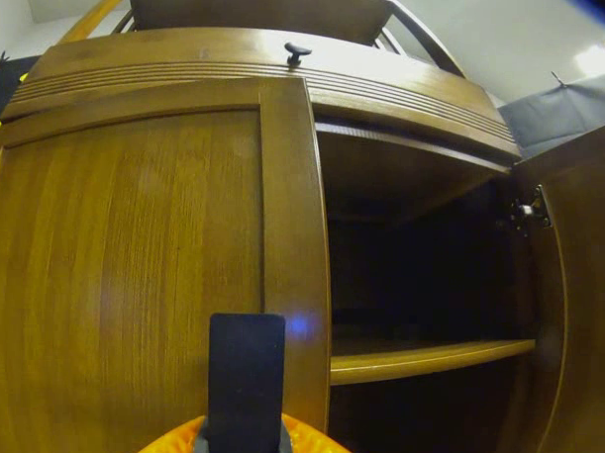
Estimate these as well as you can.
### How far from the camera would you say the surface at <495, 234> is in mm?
around 366 mm

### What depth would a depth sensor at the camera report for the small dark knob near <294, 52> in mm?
around 271 mm

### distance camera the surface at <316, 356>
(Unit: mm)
around 144 mm

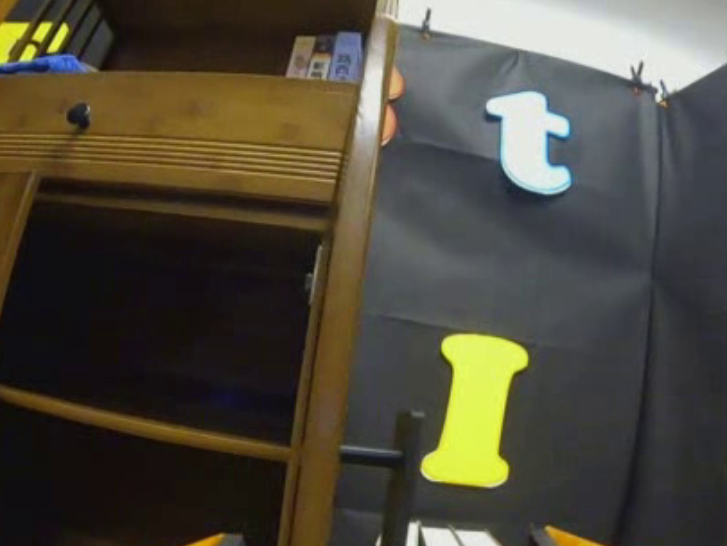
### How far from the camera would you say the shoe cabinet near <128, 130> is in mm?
around 522 mm

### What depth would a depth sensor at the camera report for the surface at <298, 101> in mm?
around 532 mm

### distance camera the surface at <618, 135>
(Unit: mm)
around 1199 mm

